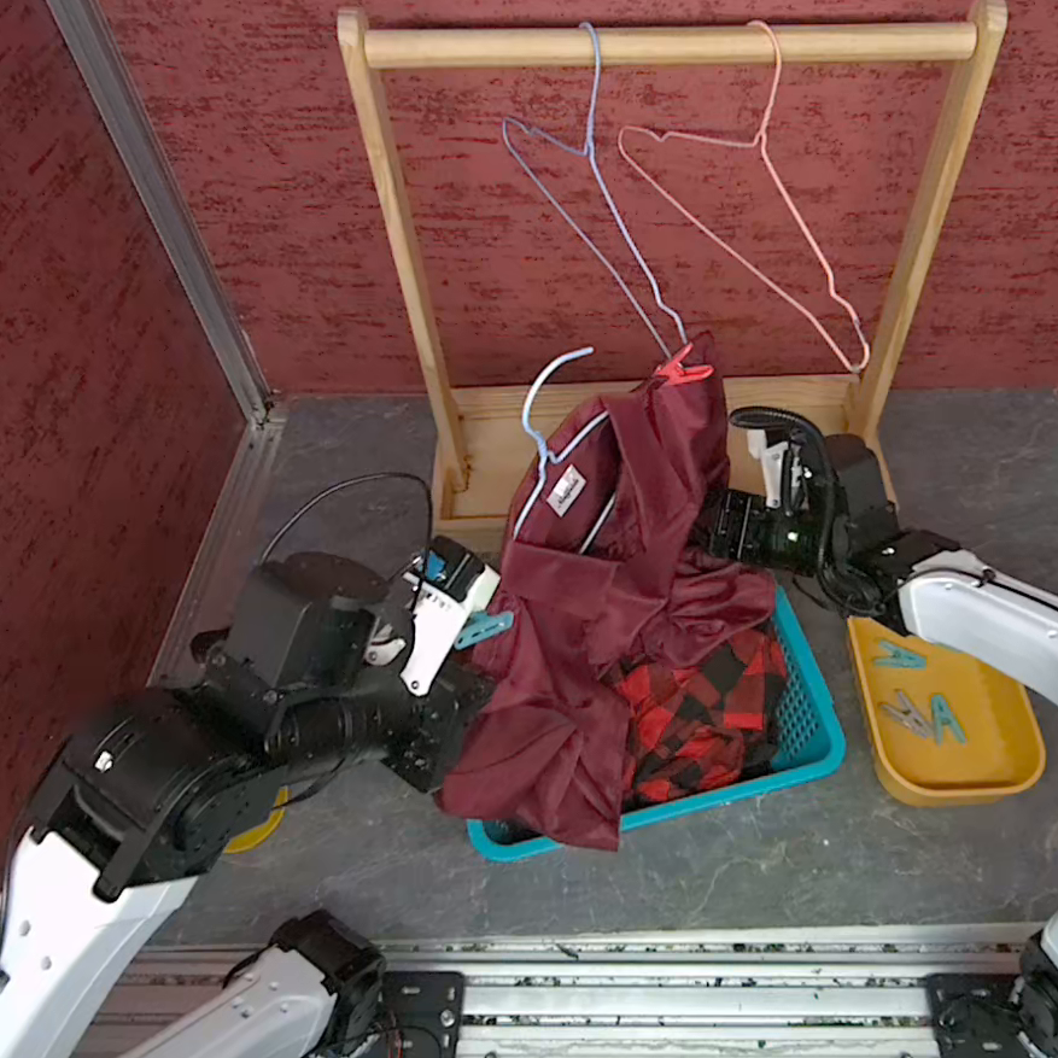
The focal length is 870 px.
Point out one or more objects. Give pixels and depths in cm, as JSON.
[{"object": "pink wire hanger", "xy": [859, 370], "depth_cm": 78.5}]
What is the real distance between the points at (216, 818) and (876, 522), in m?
0.529
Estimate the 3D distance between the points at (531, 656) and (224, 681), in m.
0.241
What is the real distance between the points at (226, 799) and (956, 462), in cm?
100.2
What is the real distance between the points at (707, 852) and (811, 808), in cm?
11.5
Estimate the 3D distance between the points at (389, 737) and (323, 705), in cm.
5.2
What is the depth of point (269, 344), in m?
1.196
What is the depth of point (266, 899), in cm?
82.3
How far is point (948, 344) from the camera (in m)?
1.185
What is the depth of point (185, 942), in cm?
79.9
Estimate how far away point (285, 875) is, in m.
0.834
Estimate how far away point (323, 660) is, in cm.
45.2
